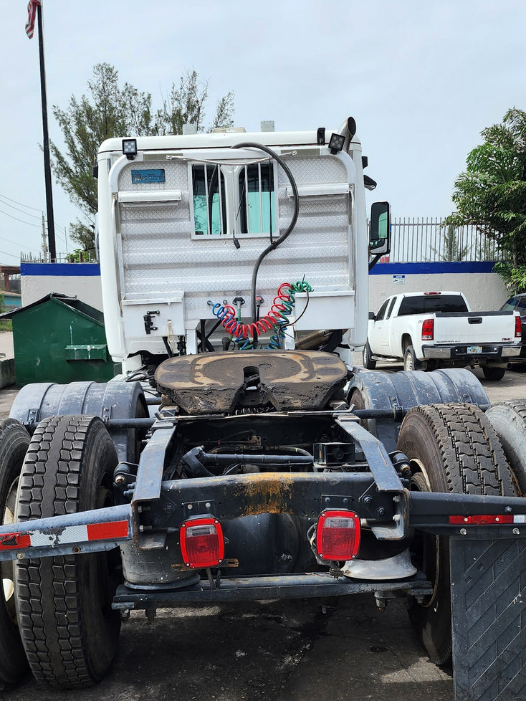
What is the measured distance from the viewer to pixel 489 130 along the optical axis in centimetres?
2239

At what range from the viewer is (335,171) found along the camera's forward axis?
5705 mm

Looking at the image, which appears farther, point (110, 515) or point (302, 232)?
point (302, 232)

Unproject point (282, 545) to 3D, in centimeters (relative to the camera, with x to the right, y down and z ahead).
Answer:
(8, 83, 319)

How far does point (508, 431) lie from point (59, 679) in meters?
2.29

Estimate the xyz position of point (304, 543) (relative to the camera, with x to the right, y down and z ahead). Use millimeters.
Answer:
(174, 815, 3170)

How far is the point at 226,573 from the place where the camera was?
317cm

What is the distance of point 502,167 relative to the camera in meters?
22.1

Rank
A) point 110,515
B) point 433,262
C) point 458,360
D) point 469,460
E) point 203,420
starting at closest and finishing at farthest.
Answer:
point 110,515 < point 469,460 < point 203,420 < point 458,360 < point 433,262

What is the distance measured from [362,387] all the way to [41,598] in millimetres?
2659

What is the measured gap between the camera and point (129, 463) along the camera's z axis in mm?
3964

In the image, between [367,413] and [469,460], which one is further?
[367,413]

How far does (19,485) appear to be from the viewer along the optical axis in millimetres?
3117

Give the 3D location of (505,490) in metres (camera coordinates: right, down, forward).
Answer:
(1.00, 0.58, 3.12)

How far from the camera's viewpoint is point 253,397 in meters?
4.31

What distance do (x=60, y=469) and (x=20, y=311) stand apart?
36.3 ft

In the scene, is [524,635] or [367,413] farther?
[367,413]

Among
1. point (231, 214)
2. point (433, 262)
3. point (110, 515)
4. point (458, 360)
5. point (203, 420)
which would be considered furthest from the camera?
point (433, 262)

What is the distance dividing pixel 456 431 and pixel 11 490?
2.04 metres

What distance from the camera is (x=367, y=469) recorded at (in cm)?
373

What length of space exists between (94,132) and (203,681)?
26370mm

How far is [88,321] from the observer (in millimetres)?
13442

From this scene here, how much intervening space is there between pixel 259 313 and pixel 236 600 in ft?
10.1
